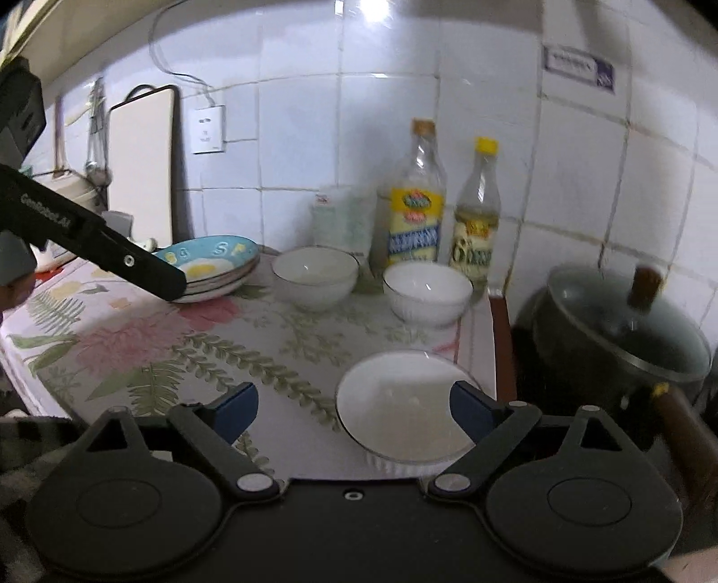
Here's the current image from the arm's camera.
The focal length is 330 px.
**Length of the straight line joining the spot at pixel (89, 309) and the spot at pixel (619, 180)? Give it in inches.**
About 35.6in.

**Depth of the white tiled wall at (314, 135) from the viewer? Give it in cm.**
Maybe 49.7cm.

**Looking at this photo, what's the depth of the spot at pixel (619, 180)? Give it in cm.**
Depth: 37.3cm.

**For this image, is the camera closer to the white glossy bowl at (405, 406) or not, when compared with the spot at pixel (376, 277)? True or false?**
True.

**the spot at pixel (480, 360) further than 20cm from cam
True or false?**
True.

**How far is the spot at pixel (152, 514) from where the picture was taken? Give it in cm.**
It's roughly 4.1cm from the lens.

